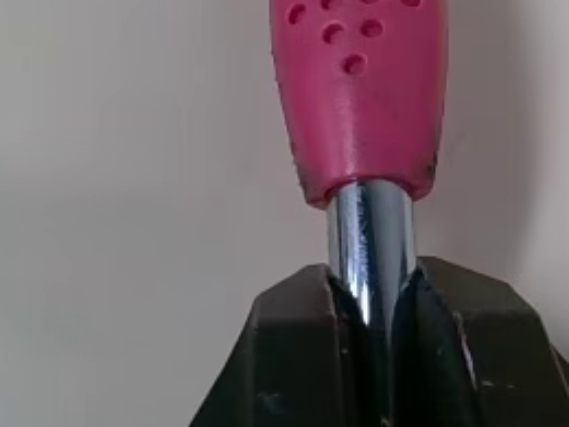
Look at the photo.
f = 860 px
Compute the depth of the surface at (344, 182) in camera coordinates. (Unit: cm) It's about 9.7 cm away.
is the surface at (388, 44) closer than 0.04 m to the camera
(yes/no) No
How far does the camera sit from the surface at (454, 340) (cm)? 7.3 cm.
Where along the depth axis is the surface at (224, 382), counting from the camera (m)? Estimated at 0.073 m.
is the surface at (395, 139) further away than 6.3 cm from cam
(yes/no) Yes
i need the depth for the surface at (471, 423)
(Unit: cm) 6.4 cm, roughly.
